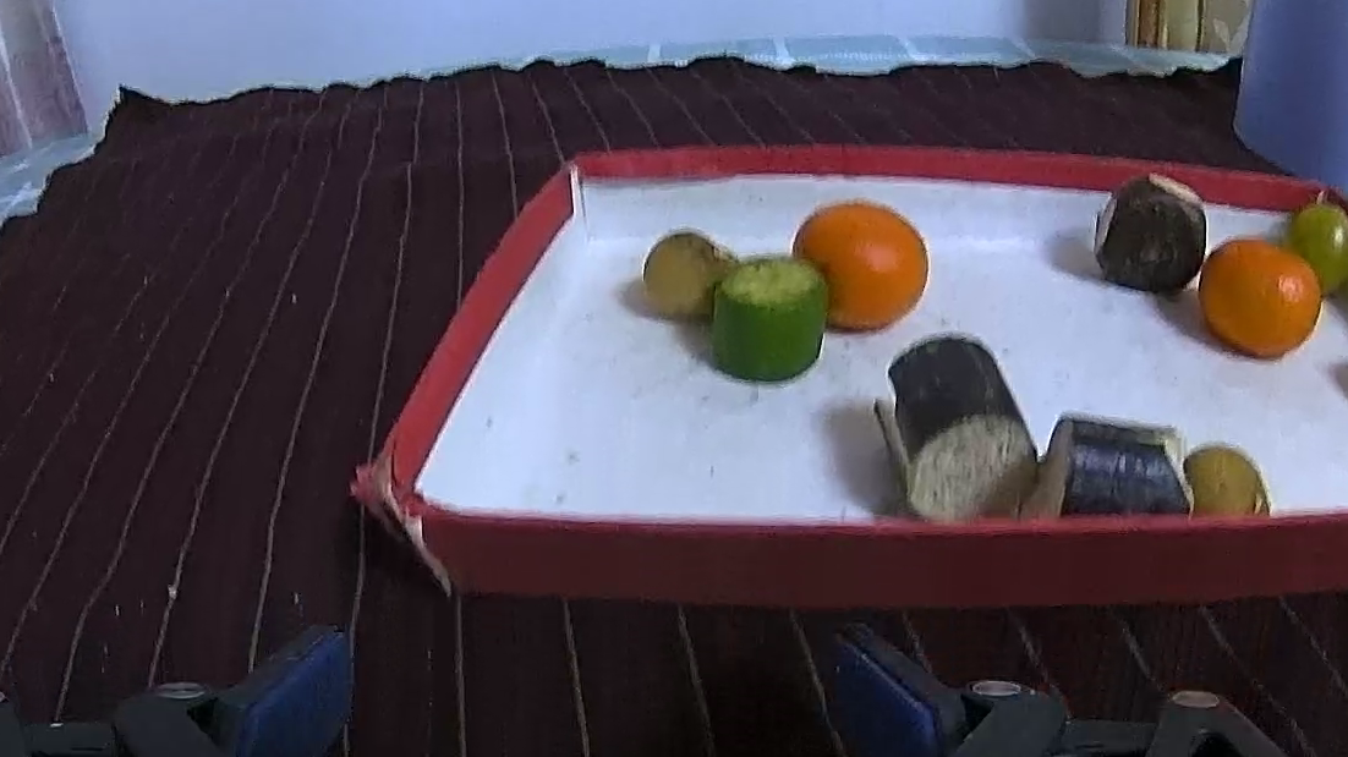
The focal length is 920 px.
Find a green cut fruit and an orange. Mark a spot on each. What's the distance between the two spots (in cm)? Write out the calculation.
Green cut fruit: pixel (772, 305), depth: about 25.0 cm
Orange: pixel (875, 265), depth: about 26.2 cm
Difference in the image plane: about 3.7 cm
Depth difference = 26.2 - 25.0 = 1.2 cm
Total distance = sqrt(difference in the image plane^2 + depth difference^2) = sqrt(3.7^2 + 1.2^2) = 3.9 cm
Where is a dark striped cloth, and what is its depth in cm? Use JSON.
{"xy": [86, 492], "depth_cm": 25.7}
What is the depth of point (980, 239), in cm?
31.5
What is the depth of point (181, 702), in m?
0.093
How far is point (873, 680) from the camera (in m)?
0.115
